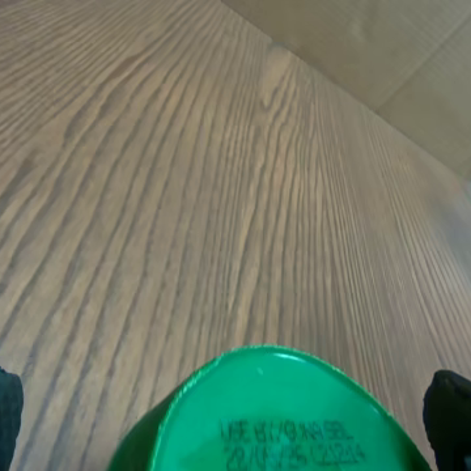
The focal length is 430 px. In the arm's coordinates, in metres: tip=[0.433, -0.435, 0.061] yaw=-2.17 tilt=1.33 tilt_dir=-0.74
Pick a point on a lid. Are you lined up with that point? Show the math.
Lid: at (267, 421)
Where the gripper would land if lowered vertically: (218, 386)
Gap right in the picture ≈ -0.001 m
Gap up in the picture ≈ -0.015 m
Picture right, in the arm's axes = (cos(yaw), sin(yaw)) = (cos(-2.17), sin(-2.17)) = (-0.564, -0.826)
Picture up, in the arm's axes = (-sin(yaw), cos(yaw)) = (0.826, -0.564)
Move = gap right × picture right + gap up × picture up = -0.001 × (-0.564, -0.826) + (-0.015) × (0.826, -0.564) = (-0.012, 0.009) m
New position = tip + move = (0.433, -0.435) + (-0.012, 0.009) = (0.421, -0.426) m
Length of the move = √((-0.012)² + 0.009²) = 0.015 m
Lined up (within 0.02 m)? 0.015 < 0.02, so yes
